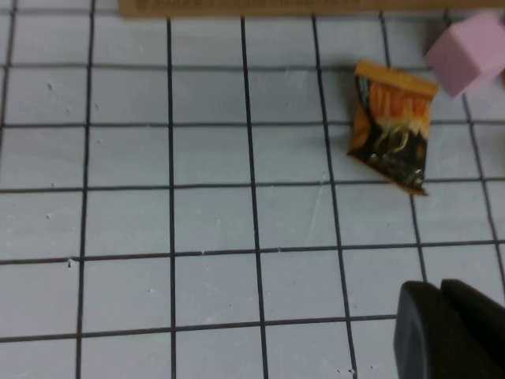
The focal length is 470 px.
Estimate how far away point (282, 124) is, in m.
0.302
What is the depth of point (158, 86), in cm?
30.1
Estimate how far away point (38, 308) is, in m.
0.254
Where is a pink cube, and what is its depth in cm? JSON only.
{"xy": [466, 49], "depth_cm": 29.3}
